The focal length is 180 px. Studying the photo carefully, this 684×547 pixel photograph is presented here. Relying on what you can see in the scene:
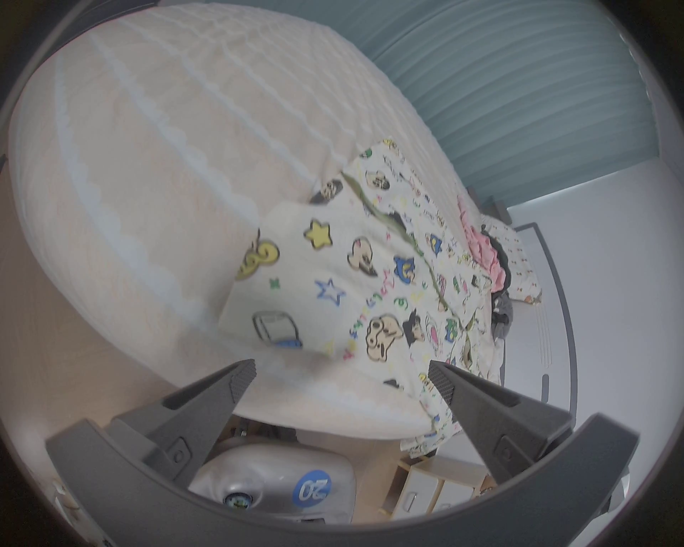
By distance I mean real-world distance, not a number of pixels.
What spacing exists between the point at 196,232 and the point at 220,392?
99 millimetres

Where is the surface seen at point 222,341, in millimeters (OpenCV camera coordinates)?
(-76, 44, 102)

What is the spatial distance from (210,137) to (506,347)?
1.094 m

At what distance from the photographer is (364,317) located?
18.1 cm

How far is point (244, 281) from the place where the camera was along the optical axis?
11.7 cm

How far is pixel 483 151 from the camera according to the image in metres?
1.053

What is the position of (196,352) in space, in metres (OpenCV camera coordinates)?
(-0.093, 0.050, 0.094)

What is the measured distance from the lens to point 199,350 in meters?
0.095

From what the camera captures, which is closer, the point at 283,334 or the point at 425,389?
the point at 283,334

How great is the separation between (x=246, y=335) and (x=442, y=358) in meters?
0.312

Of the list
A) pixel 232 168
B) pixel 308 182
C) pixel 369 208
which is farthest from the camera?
pixel 369 208

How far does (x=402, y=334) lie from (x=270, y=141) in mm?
263

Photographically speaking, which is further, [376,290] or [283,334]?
[376,290]

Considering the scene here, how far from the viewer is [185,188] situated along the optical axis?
0.099m

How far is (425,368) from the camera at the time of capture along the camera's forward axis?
0.239 metres

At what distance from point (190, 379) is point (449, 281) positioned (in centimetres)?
42.2

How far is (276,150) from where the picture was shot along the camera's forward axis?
0.517 feet

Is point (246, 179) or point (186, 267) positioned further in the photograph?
point (246, 179)

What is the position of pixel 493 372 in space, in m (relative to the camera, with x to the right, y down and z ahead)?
(0.585, 0.378, 0.528)

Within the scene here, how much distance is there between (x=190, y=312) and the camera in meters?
0.092

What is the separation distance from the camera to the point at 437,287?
0.299 m

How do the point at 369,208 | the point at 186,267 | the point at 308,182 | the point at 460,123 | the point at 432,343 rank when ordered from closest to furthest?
the point at 186,267
the point at 308,182
the point at 369,208
the point at 432,343
the point at 460,123
